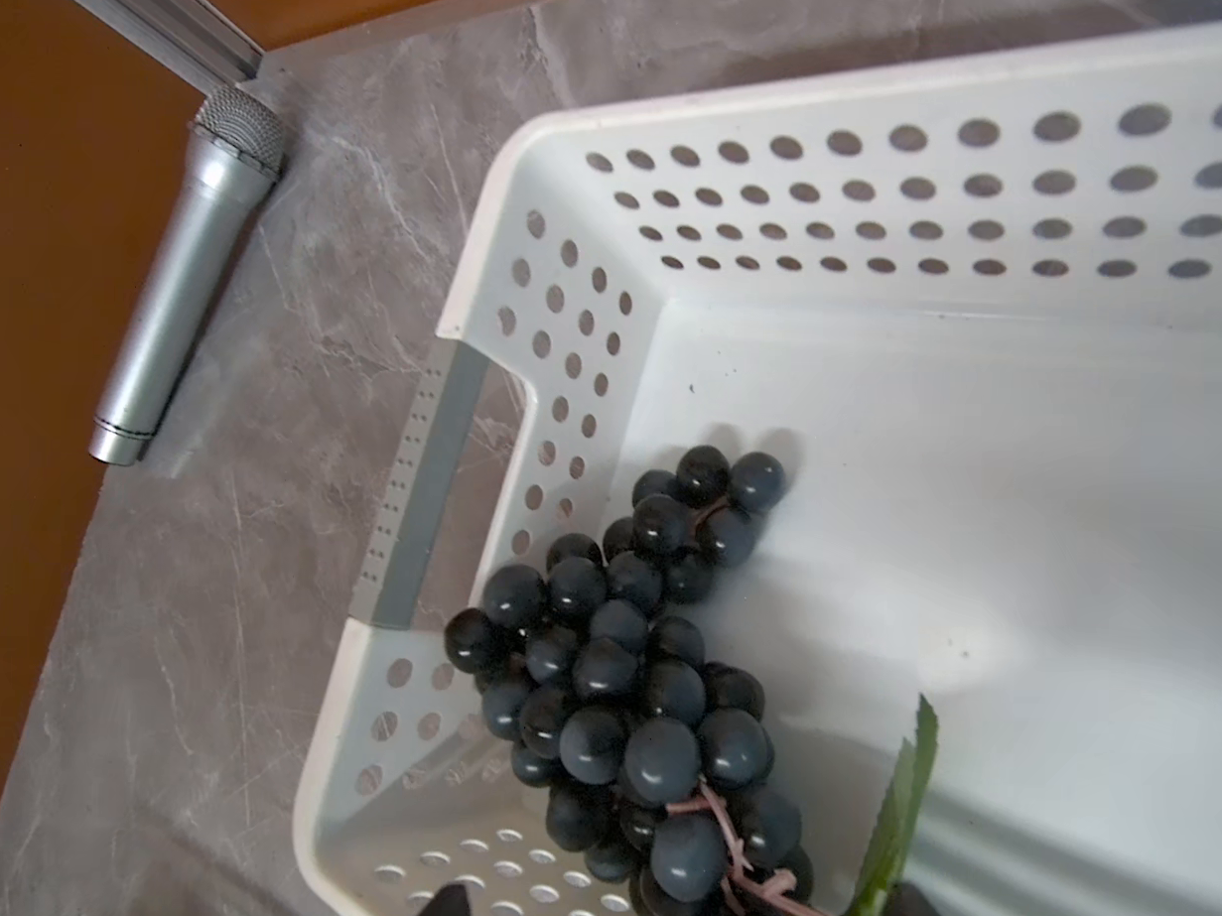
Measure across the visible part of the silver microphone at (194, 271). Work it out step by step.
Real span ≈ 23.1 cm
Opposite edges: (130, 464), (252, 97)
Apparent span = sqrt((252 - 130)^2 + (464 - 97)^2) = 387 px
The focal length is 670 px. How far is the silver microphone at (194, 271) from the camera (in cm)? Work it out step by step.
Distance = focal length * real span / apparent span = 670 * 23.1 / 387 = 40.0 cm
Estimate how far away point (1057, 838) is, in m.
0.172
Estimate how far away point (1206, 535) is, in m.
0.169
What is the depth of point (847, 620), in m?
0.207
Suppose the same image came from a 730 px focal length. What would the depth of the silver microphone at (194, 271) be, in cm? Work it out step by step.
Distance = focal length * real span / apparent span = 730 * 23.1 / 387 = 43.6 cm
